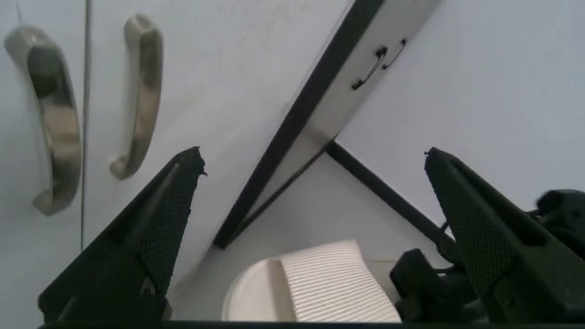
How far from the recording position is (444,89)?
1002 mm

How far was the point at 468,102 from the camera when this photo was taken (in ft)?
3.26

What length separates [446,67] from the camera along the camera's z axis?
0.98 meters

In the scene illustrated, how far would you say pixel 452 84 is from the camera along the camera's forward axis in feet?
3.25
